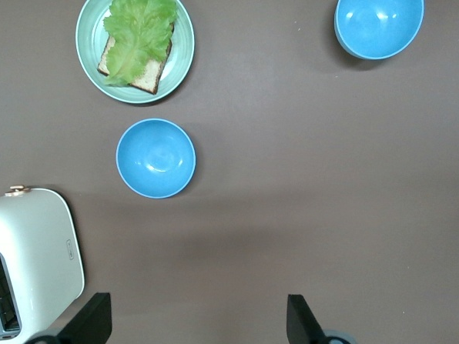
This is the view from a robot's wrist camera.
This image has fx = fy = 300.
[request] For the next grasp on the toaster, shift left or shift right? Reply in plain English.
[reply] Compared with the jaws, the toaster is off to the left.
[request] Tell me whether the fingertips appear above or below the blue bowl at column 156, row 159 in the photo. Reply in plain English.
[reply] In the photo, the fingertips are below the blue bowl at column 156, row 159.
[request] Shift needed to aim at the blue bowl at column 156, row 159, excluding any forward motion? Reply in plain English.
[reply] The planar move that aligns the end effector with the blue bowl at column 156, row 159 is 106 mm to the left and 80 mm up.
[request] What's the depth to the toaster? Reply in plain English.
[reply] The toaster lies at roughly 432 mm from the camera.
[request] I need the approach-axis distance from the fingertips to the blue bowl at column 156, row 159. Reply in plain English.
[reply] The blue bowl at column 156, row 159 lies ahead of the gripper tips, along the gripper axis, by 391 mm.
